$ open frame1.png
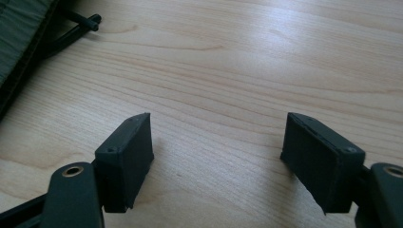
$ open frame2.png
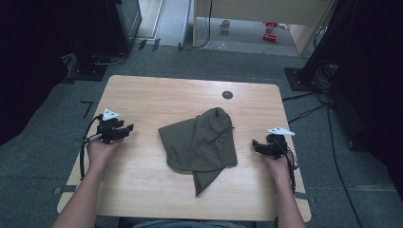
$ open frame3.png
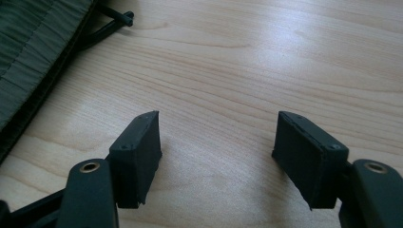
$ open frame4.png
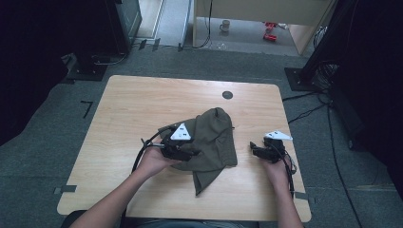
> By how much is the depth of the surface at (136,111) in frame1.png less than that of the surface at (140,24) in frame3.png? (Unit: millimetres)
43 mm
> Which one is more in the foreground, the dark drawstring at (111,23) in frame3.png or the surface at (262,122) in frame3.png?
the surface at (262,122) in frame3.png
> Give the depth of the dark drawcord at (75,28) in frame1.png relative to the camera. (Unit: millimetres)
146 mm
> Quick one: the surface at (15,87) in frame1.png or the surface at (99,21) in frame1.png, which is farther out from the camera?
the surface at (99,21) in frame1.png
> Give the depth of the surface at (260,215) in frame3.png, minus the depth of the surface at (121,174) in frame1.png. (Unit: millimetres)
32 mm
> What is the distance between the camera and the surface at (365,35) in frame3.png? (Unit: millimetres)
157 mm
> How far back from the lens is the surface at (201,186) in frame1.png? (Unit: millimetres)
101 mm
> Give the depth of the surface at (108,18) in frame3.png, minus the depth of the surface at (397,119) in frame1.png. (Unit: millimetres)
49 mm
